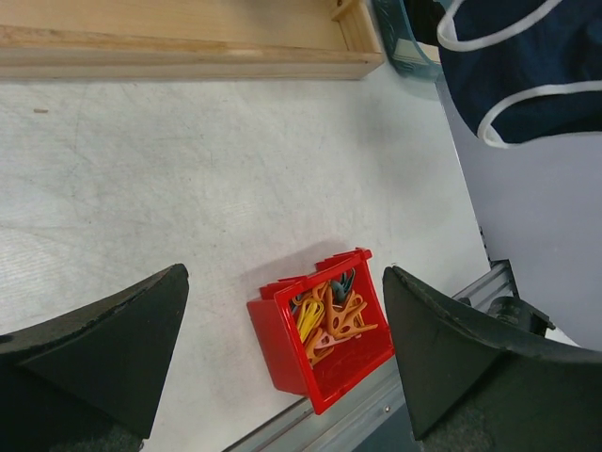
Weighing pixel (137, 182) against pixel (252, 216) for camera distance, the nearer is pixel (137, 182).
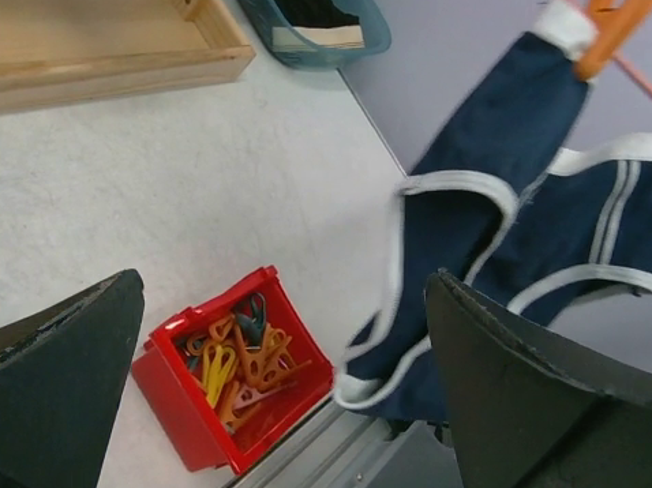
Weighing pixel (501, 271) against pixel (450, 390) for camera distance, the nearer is pixel (450, 390).
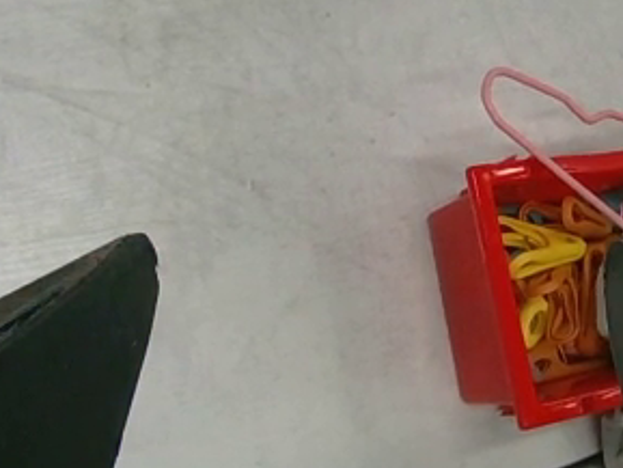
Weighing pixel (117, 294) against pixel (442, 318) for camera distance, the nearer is pixel (117, 294).
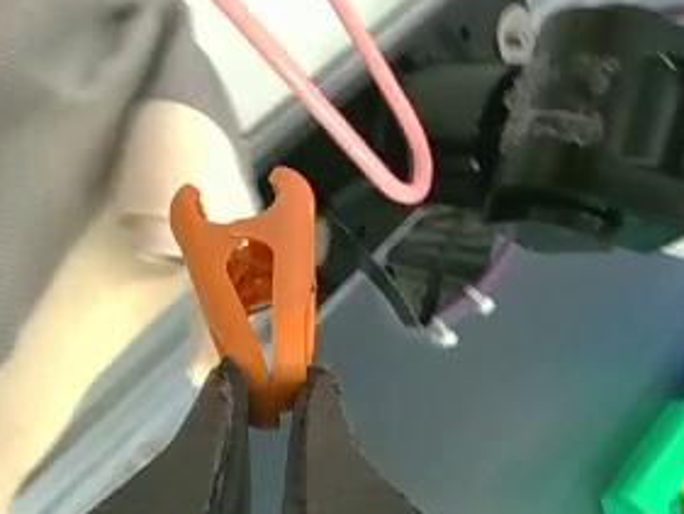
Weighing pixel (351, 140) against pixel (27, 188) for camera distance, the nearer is pixel (27, 188).
